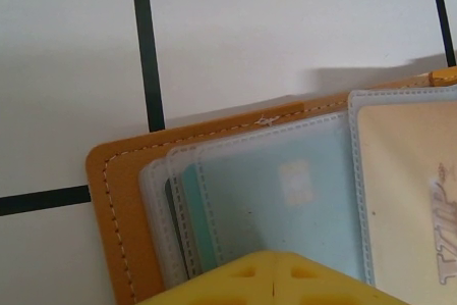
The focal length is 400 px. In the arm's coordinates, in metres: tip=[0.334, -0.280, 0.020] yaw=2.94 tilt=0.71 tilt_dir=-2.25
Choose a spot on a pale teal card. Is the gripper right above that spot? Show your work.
Pale teal card: pixel (280, 184)
Where the gripper would land: (255, 262)
Error right in the picture ≈ 0.002 m
Error up in the picture ≈ 0.021 m
Picture right, in the arm's axes = (cos(yaw), sin(yaw)) = (cos(2.94), sin(2.94)) = (-0.980, 0.200)
Picture up, in the arm's axes = (-sin(yaw), cos(yaw)) = (-0.200, -0.980)
Move = error right · picture right + error up · picture up = 0.002 · (-0.980, 0.200) + 0.021 · (-0.200, -0.980) = (-0.006, -0.020) m
Target = tip + move = (0.334, -0.280) + (-0.006, -0.020) = (0.328, -0.300) m
Distance to move = √((-0.006)² + (-0.020)²) = 0.021 m
Lined up (within 0.02 m)? 0.021 ≥ 0.02, so no
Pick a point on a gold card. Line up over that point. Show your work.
Gold card: pixel (433, 204)
Where the gripper would land: (255, 262)
Error right in the picture ≈ 0.048 m
Error up in the picture ≈ 0.015 m
Picture right, in the arm's axes = (cos(yaw), sin(yaw)) = (cos(2.94), sin(2.94)) = (-0.980, 0.200)
Picture up, in the arm's axes = (-sin(yaw), cos(yaw)) = (-0.200, -0.980)
Move = error right · picture right + error up · picture up = 0.048 · (-0.980, 0.200) + 0.015 · (-0.200, -0.980) = (-0.050, -0.005) m
Target = tip + move = (0.334, -0.280) + (-0.050, -0.005) = (0.284, -0.285) m
Distance to move = √((-0.050)² + (-0.005)²) = 0.050 m
Lined up before the move (within 0.02 m)? 0.050 ≥ 0.02, so no
